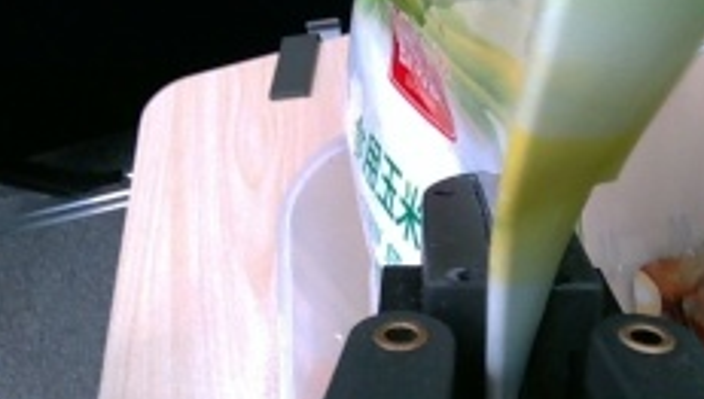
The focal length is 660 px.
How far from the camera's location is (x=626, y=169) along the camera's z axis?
0.20 meters

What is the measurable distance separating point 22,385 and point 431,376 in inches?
45.45

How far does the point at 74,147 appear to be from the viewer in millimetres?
1224

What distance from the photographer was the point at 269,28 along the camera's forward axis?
0.96 m

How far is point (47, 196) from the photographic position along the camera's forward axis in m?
1.24

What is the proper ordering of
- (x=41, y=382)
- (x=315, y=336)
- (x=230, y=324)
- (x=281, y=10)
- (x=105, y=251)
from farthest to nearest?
(x=105, y=251) → (x=41, y=382) → (x=281, y=10) → (x=230, y=324) → (x=315, y=336)

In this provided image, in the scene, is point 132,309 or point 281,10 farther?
point 281,10

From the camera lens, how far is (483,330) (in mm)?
77

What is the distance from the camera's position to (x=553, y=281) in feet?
0.25

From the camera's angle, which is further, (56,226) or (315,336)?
(56,226)

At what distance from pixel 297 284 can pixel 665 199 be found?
12.9 cm

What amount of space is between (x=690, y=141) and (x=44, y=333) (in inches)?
43.87

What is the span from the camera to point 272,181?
31.1 cm

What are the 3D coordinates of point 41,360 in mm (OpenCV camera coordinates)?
(-478, 250, 1083)

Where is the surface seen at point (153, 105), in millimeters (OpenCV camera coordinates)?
(-104, -50, 361)

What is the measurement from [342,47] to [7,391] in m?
0.96

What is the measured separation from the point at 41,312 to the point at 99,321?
11.5 cm

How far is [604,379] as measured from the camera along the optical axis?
6.4 cm

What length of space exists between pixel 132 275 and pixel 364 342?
0.824ft

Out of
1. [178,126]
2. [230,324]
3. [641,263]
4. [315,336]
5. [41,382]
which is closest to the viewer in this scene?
[315,336]

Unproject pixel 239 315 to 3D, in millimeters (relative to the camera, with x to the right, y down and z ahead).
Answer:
(-45, 47, 276)

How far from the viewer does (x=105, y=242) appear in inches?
46.44
